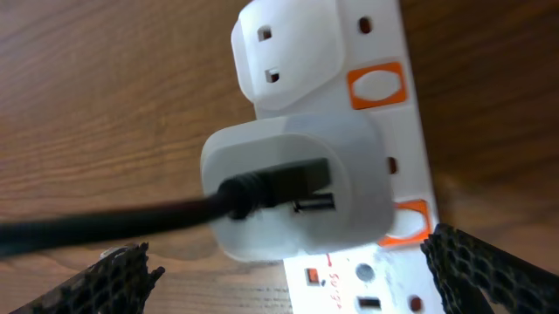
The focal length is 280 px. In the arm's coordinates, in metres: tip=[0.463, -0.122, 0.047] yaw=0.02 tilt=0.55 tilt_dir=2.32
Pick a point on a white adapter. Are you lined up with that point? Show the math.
White adapter: at (282, 234)
Going straight down, the gripper lands at: (277, 258)
Offset right in the picture: about 0.002 m
Offset up in the picture: about 0.009 m
Picture right, in the arm's axes = (cos(yaw), sin(yaw)) = (cos(0.02), sin(0.02)) = (1.000, 0.020)
Picture up, in the arm's axes = (-sin(yaw), cos(yaw)) = (-0.020, 1.000)
Move = offset right * picture right + offset up * picture up = 0.002 * (1.000, 0.020) + 0.009 * (-0.020, 1.000) = (0.002, 0.009) m
New position = tip + move = (0.463, -0.122) + (0.002, 0.009) = (0.465, -0.113) m
Length of the move = sqrt(0.002^2 + 0.009^2) = 0.009 m
Lined up (within 0.02 m)? 0.009 < 0.02, so yes
